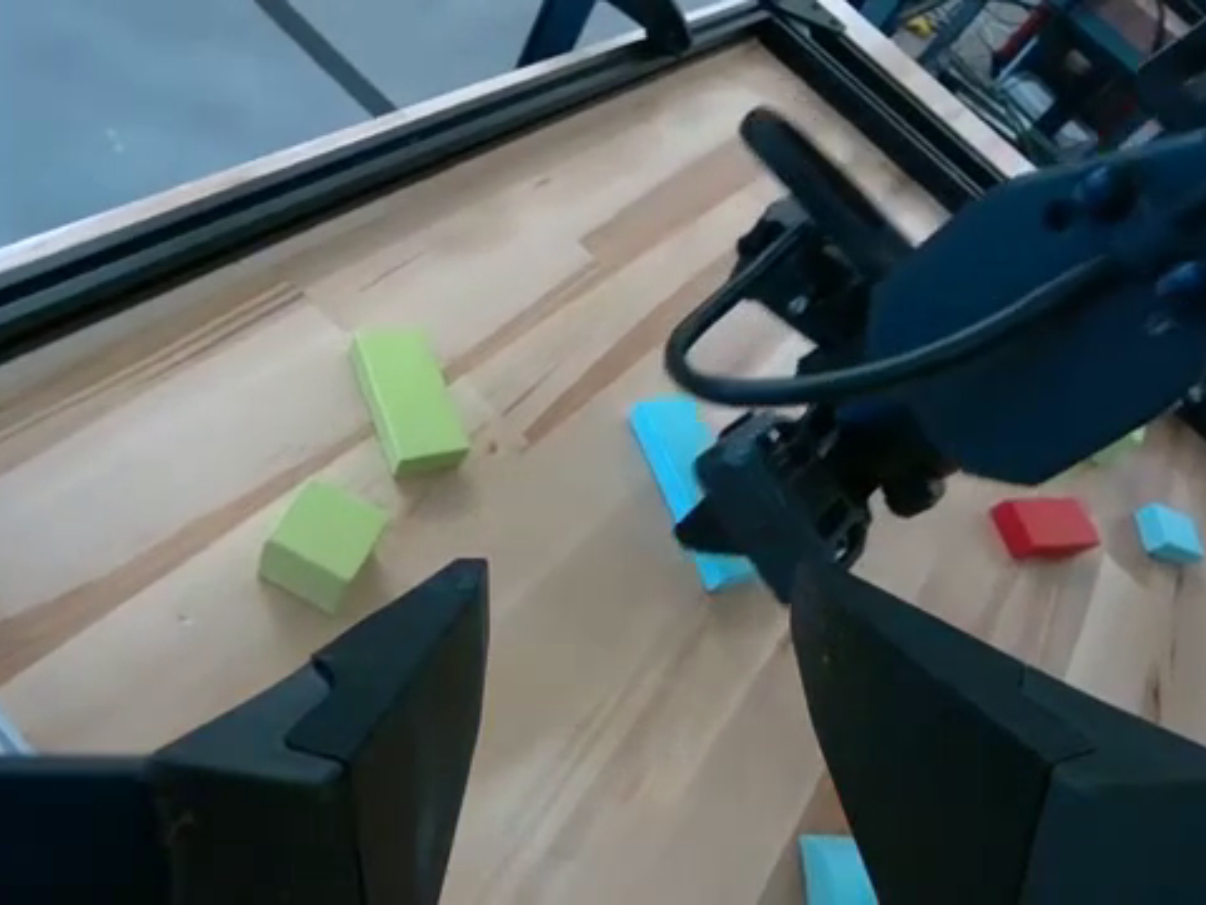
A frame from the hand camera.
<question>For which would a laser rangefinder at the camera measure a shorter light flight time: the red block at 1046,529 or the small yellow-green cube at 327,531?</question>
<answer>the small yellow-green cube</answer>
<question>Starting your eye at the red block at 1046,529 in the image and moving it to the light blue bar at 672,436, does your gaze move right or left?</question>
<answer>left</answer>
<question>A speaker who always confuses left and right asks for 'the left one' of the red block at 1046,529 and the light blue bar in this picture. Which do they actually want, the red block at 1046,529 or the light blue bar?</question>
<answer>the red block</answer>
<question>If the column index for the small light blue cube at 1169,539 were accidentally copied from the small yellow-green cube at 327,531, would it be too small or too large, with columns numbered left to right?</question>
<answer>too small</answer>
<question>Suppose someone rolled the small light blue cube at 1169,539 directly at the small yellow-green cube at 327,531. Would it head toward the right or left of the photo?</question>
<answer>left</answer>
